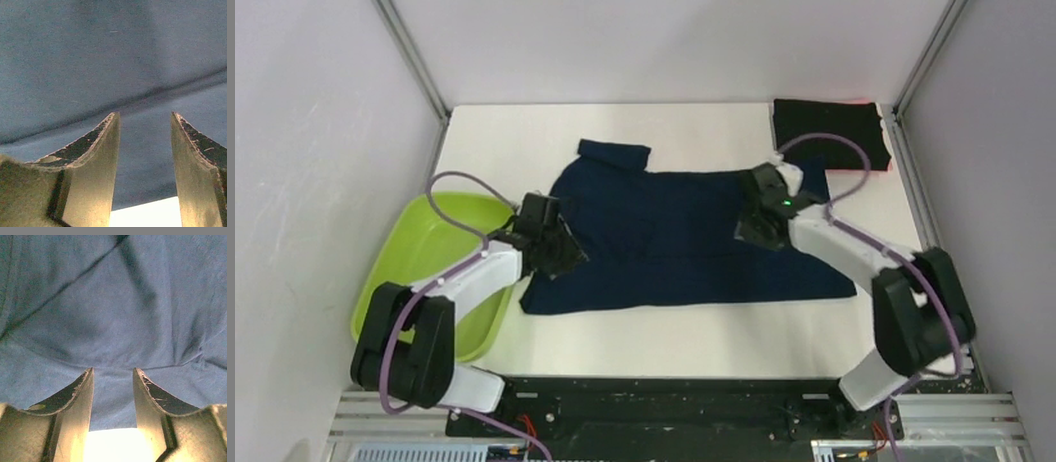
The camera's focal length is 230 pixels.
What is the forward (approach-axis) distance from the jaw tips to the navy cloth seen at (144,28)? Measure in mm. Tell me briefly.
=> Still 86 mm.
